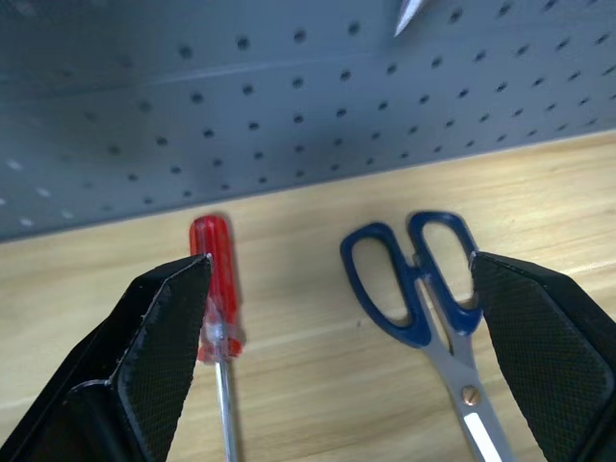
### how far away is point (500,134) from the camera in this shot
0.259 metres

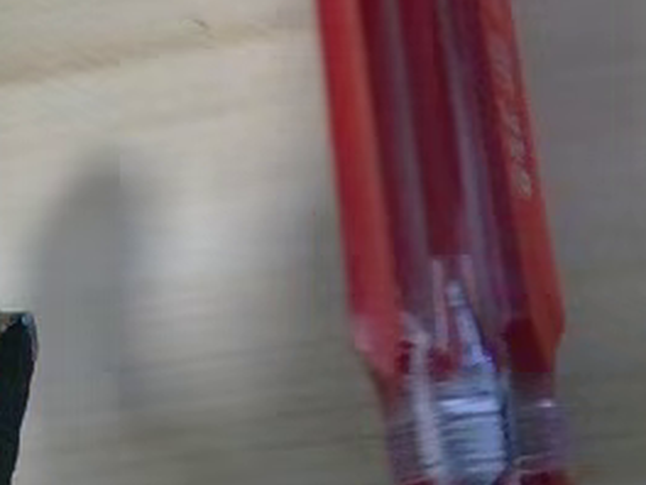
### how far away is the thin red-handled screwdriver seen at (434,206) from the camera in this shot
0.111 metres

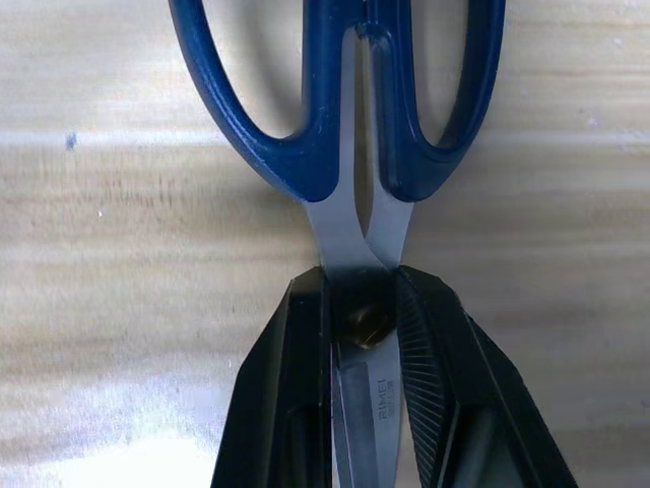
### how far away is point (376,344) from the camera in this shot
0.093 metres

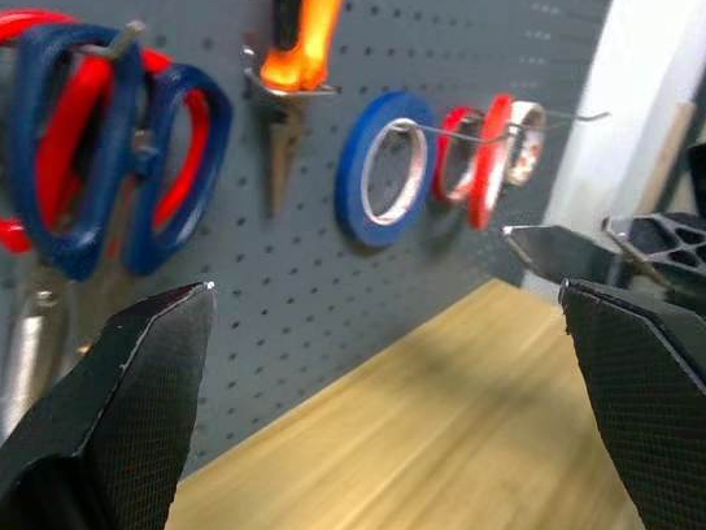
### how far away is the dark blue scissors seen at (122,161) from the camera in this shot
0.150 metres

